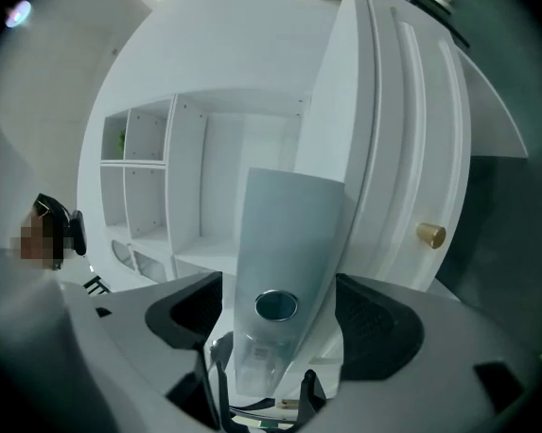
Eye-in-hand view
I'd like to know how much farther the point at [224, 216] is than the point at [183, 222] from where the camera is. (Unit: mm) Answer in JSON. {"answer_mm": 135}
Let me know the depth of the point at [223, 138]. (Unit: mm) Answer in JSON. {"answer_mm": 642}
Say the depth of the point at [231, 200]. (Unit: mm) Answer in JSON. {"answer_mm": 733}
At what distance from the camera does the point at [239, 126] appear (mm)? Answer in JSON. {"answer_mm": 614}
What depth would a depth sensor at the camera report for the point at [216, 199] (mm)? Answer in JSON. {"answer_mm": 740}
